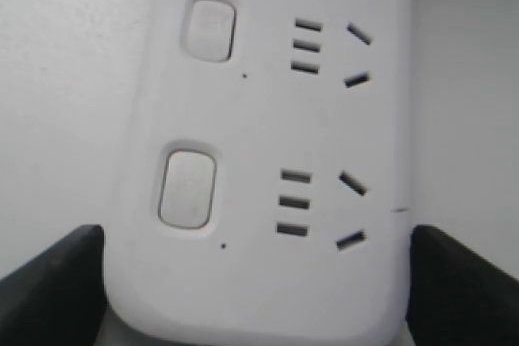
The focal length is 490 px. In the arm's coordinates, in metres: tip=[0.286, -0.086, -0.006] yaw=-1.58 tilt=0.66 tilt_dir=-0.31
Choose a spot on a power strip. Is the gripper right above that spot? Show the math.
Power strip: at (256, 134)
Spot straight below the gripper: (261, 283)
Error right in the image ~ -0.004 m
Error up in the image ~ 0.034 m
Image right, in the arm's axes = (cos(yaw), sin(yaw)) = (cos(-1.58), sin(-1.58)) = (-0.009, -1.000)
Image up, in the arm's axes = (-sin(yaw), cos(yaw)) = (1.000, -0.009)
Move = error right * image right + error up * image up = -0.004 * (-0.009, -1.000) + 0.034 * (1.000, -0.009) = (0.034, 0.004) m
New position = tip + move = (0.286, -0.086) + (0.034, 0.004) = (0.320, -0.082) m
Distance to move = sqrt(0.034**2 + 0.004**2) = 0.034 m
Lined up (within 0.02 m)? 0.034 >= 0.02, so no
